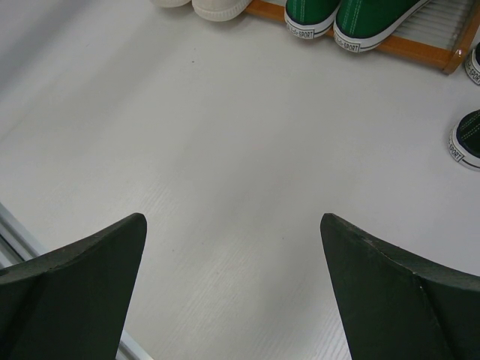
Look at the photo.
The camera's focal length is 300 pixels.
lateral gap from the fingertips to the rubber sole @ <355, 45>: right 14.7 cm
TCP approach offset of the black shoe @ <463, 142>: 14.7 cm
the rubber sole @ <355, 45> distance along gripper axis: 27.8 cm
